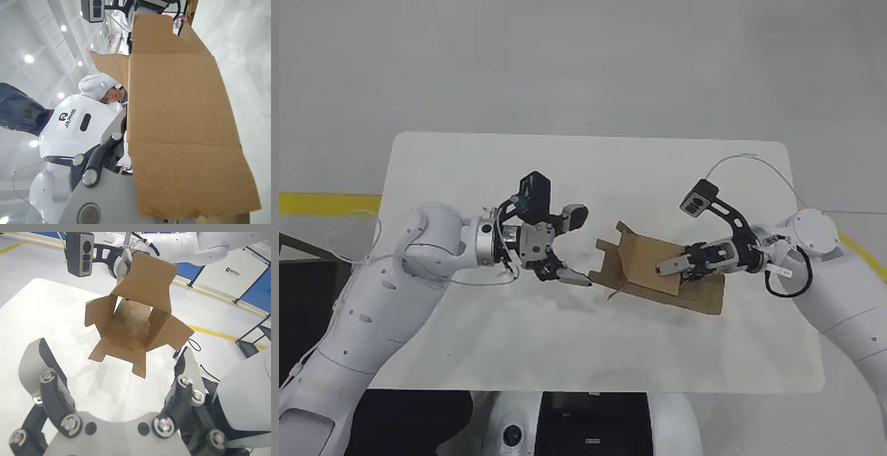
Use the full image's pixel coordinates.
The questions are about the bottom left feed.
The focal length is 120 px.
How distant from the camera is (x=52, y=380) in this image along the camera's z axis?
0.230ft

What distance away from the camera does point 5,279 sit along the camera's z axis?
120.5 cm

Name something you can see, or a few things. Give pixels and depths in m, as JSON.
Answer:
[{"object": "carton", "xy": [139, 316], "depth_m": 0.266}]

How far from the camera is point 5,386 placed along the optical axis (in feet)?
0.757

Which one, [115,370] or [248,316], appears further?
[248,316]

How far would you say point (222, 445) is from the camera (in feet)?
0.206

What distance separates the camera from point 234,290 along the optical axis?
324.7 centimetres

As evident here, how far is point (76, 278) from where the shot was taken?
1.742 m

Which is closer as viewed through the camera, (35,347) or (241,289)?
(35,347)

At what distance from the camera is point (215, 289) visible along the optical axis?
10.738ft

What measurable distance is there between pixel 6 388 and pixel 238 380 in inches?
23.68

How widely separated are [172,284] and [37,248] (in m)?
2.872

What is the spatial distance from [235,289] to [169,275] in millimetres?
4208

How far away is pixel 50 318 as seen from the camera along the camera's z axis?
392 millimetres

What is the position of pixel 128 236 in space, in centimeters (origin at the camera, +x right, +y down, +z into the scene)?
(-1.2, -23.5, 25.7)

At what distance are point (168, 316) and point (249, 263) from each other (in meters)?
3.959

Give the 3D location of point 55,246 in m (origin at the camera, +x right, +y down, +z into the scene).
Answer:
(-1.654, -2.037, 2.238)

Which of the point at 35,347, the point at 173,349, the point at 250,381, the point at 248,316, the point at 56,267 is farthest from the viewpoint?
the point at 248,316
